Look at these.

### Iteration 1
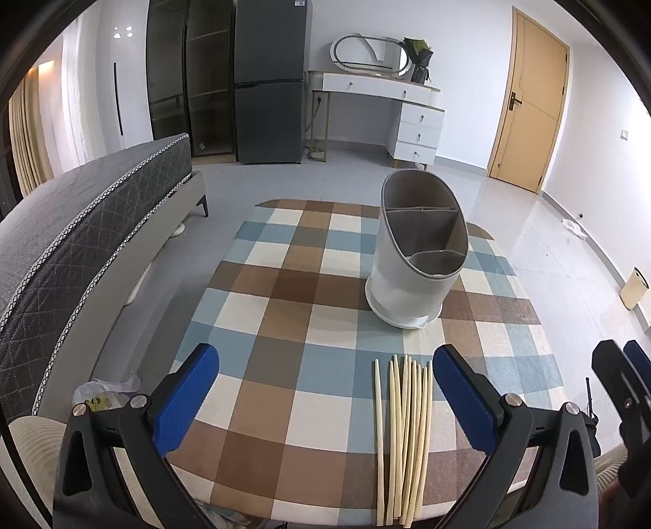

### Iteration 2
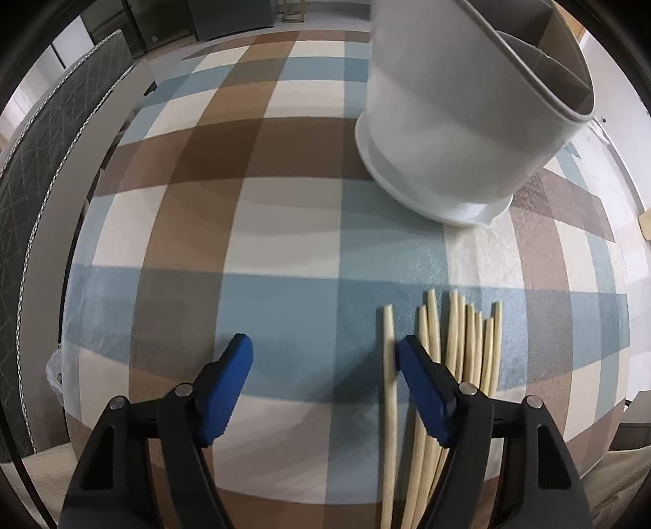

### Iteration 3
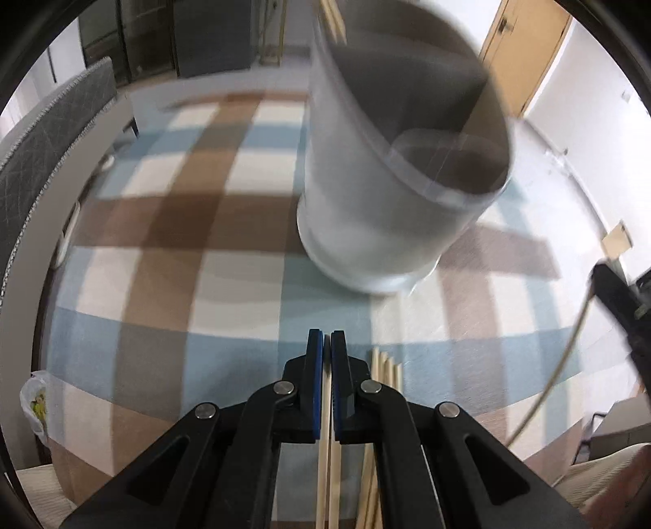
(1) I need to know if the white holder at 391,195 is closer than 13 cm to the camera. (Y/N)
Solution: Y
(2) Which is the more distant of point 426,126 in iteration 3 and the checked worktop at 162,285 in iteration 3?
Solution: checked worktop at 162,285 in iteration 3
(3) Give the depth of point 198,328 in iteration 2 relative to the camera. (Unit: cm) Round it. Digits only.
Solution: 13
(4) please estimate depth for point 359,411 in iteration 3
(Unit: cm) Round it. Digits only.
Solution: 7
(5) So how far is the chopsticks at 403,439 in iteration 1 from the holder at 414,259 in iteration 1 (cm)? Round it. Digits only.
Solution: 20
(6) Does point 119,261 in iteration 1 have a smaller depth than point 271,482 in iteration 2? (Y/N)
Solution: N
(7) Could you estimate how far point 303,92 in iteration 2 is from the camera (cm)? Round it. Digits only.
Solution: 19
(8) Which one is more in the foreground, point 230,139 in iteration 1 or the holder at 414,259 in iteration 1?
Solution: holder at 414,259 in iteration 1
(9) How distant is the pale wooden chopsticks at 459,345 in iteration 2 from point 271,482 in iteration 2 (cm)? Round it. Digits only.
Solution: 13
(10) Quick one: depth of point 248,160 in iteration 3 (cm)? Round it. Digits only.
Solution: 23
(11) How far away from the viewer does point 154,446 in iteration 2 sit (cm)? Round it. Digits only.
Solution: 10
